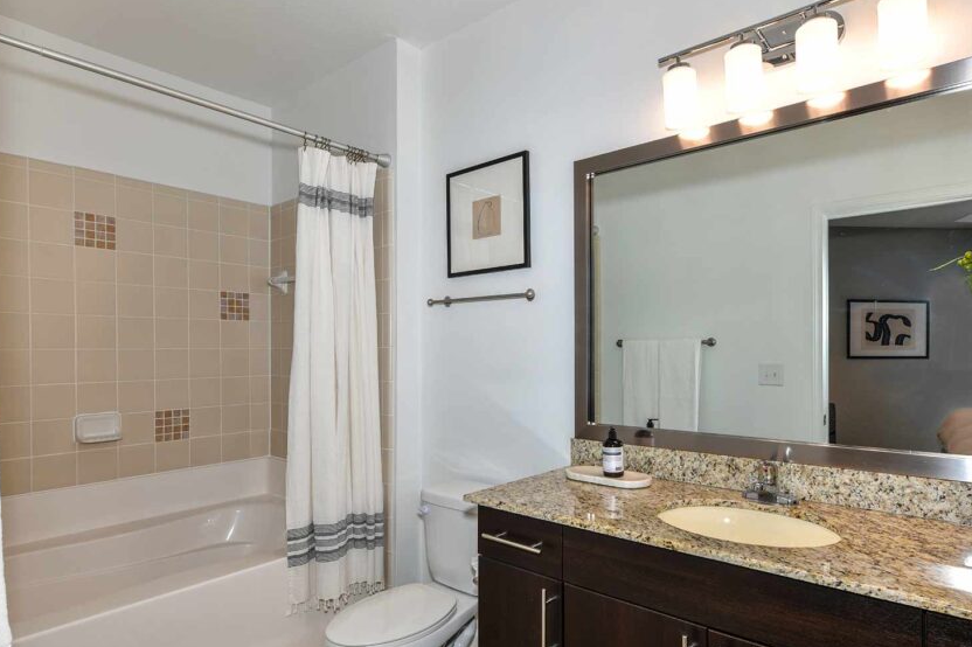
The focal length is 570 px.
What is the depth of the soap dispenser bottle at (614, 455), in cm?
170.7
